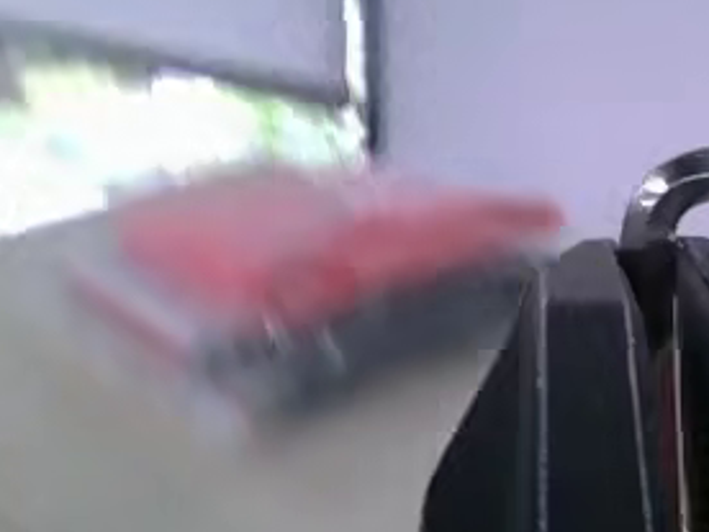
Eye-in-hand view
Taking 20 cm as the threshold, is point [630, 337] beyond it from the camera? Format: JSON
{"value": false}
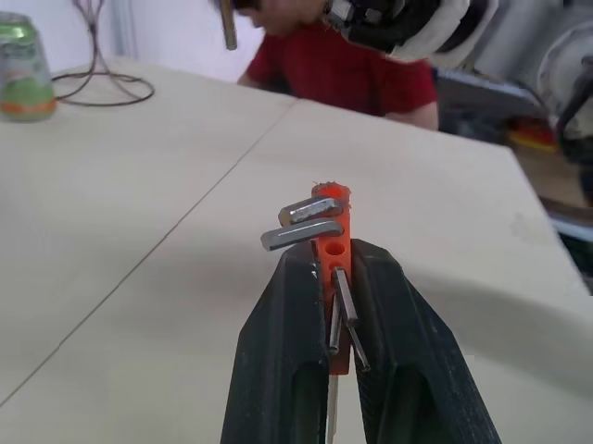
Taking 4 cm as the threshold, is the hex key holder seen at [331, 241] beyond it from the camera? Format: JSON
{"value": true}
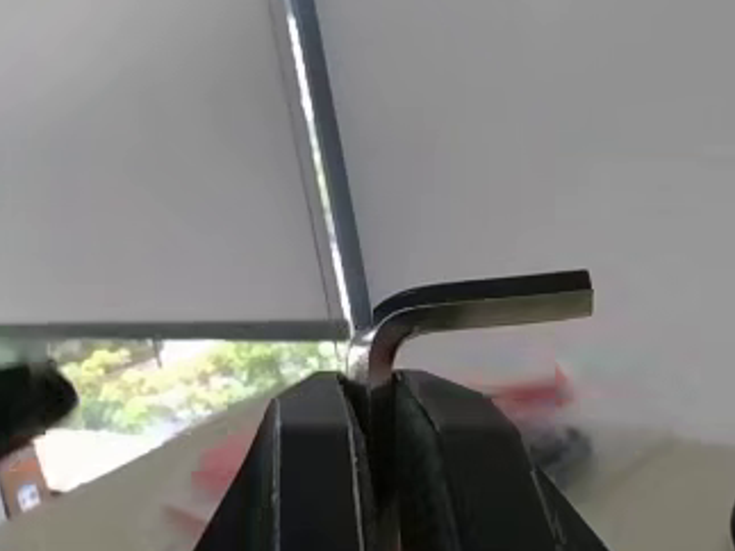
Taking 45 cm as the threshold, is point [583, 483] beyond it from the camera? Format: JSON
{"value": true}
